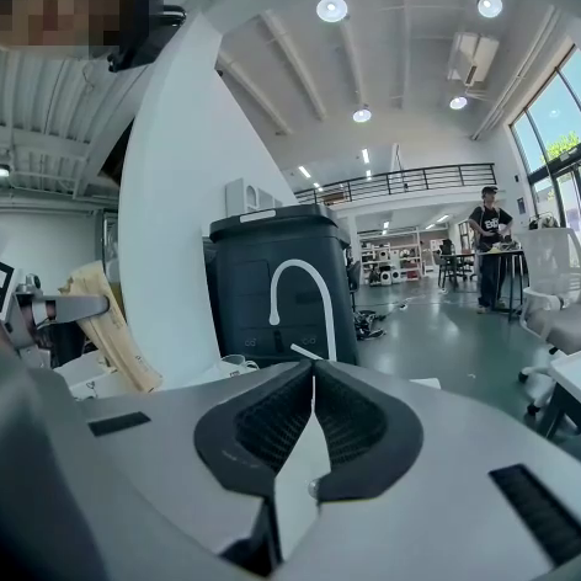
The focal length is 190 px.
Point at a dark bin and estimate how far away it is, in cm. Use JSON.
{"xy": [251, 248], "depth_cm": 66.0}
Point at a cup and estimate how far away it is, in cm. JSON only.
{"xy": [232, 366], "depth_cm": 43.3}
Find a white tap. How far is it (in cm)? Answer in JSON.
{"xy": [303, 265], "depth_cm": 40.2}
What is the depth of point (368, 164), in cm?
531.1
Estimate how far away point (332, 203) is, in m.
5.301
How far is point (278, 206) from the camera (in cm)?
263.3
